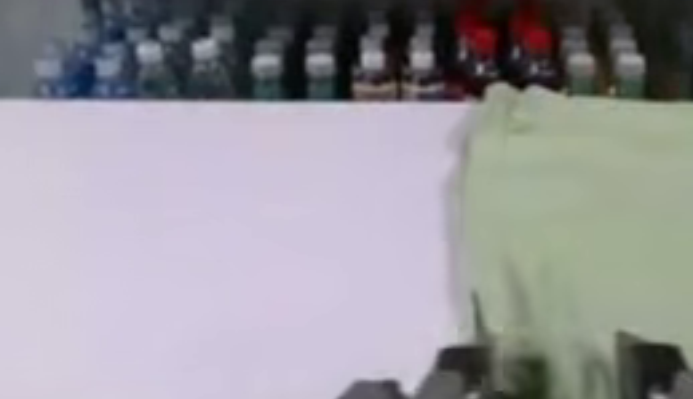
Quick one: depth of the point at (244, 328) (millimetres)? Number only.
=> 334
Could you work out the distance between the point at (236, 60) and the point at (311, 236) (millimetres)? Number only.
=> 968
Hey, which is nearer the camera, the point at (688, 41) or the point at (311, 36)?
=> point at (688, 41)
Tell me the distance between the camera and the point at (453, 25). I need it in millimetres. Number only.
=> 1289
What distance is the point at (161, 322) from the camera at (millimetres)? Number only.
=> 342
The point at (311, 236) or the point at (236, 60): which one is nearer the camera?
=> point at (311, 236)
